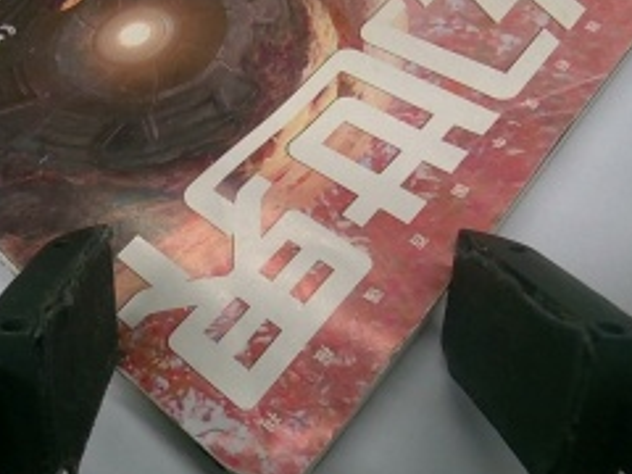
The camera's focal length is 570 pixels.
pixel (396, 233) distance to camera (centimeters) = 10.5
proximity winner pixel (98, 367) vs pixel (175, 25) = pixel (98, 367)
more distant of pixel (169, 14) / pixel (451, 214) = pixel (169, 14)
